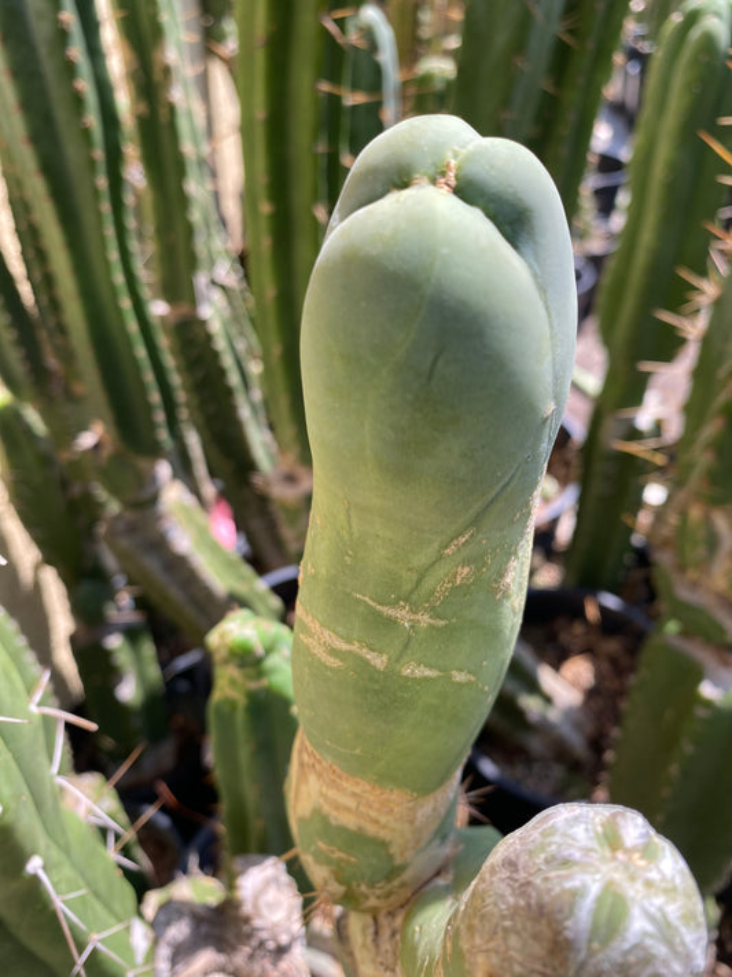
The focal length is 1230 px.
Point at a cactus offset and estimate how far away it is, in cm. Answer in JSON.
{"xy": [253, 728], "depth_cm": 29.2}
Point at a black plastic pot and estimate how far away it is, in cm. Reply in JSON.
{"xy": [481, 764], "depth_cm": 41.2}
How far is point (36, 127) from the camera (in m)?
0.33
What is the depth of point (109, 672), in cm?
41.4
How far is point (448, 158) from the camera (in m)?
0.18
